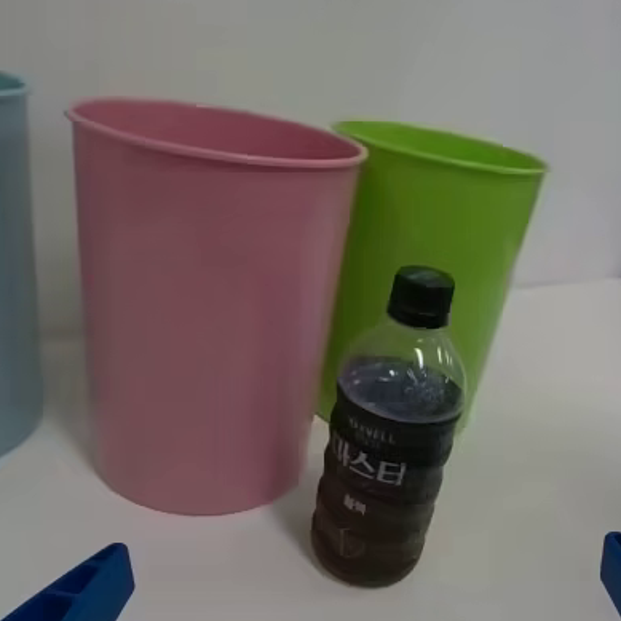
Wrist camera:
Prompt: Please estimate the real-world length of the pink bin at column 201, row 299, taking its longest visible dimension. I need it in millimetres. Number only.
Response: 263

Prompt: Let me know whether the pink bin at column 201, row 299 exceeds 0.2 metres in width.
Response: no

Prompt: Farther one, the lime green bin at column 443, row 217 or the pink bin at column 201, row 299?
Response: lime green bin

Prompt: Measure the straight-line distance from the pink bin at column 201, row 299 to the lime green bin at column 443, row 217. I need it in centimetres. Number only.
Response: 17.5

